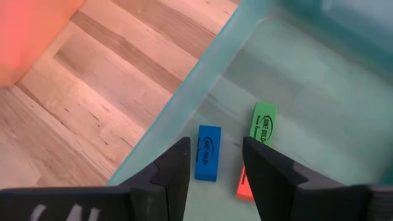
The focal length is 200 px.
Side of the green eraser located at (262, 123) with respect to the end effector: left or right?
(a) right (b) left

a

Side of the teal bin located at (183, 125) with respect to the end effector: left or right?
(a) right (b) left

b

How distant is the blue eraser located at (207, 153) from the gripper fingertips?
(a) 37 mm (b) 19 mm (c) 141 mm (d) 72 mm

d

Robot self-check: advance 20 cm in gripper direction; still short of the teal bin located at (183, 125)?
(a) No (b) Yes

a

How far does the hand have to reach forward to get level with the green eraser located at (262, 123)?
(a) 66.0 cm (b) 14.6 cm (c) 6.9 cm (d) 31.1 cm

c

